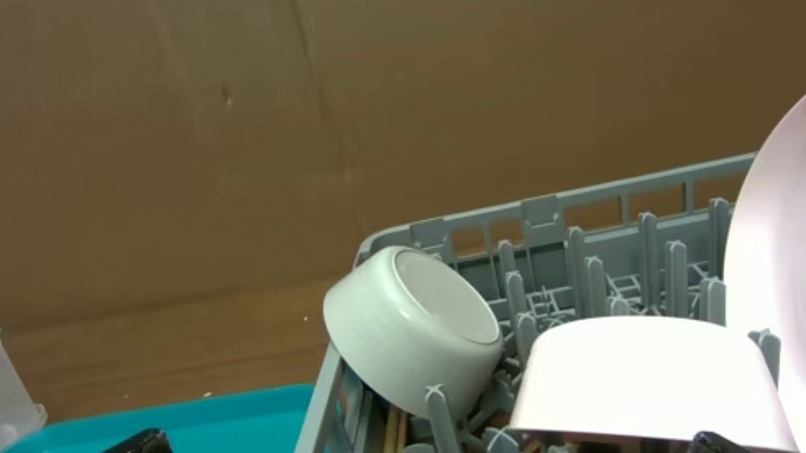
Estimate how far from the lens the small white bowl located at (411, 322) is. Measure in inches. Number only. 11.4
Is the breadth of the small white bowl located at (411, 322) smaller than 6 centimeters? no
